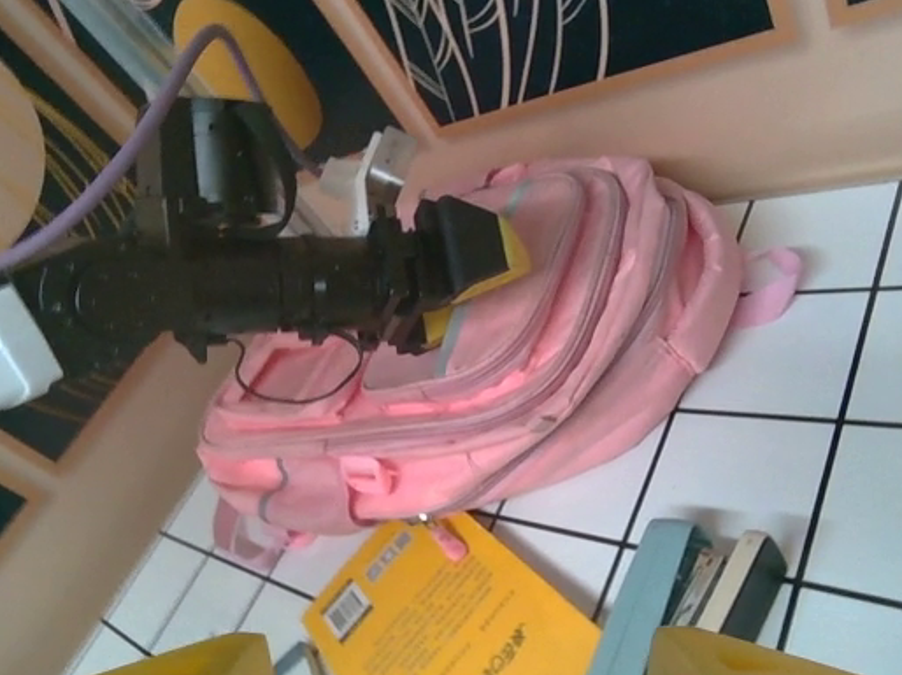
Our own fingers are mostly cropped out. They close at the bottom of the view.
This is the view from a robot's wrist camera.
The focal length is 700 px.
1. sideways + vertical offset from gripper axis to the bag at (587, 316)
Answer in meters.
In the tool frame, pointing the fingers straight at the bag at (587, 316) calls for a shift of 0.085 m right and 0.068 m down.
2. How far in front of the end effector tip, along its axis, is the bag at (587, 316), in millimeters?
The approach depth from the fingertips to the bag at (587, 316) is about 347 mm.
